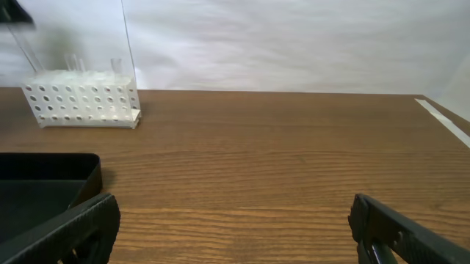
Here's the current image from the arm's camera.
the black tray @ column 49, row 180 horizontal side vs hand = left
the black tray along-axis offset from the gripper tips (inches) = 7.3
